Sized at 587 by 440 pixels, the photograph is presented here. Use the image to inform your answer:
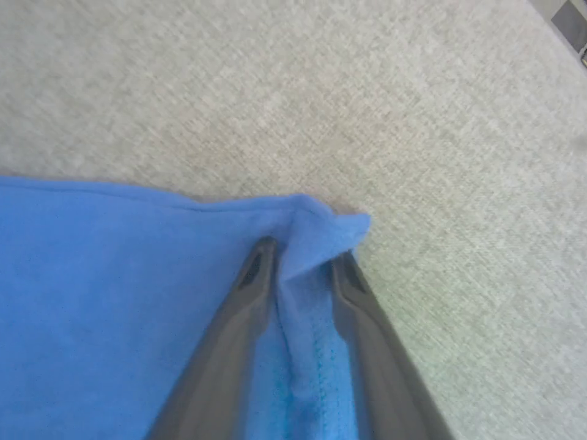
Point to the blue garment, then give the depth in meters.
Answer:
(51, 294), 0.082 meters

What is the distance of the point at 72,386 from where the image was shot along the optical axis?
85mm

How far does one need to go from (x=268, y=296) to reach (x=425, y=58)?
9.0 cm

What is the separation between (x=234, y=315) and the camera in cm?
6.9

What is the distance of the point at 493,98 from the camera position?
4.03 inches

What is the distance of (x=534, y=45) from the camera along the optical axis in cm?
10.5

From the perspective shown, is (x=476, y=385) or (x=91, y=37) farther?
(x=476, y=385)

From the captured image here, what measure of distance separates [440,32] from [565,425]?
0.16 m

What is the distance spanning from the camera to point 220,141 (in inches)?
3.52

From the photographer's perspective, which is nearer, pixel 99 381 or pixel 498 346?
pixel 99 381

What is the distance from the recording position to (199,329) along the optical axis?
0.293ft

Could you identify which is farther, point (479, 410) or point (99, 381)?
point (479, 410)

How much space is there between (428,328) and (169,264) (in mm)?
87

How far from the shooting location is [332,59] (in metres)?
0.09

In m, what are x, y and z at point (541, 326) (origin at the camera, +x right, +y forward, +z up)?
(0.091, 0.109, -0.039)

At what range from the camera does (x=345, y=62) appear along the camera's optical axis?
9.3cm

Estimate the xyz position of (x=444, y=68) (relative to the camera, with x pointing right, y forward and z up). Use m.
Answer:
(0.050, 0.099, 0.050)

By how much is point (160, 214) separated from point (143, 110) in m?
0.03
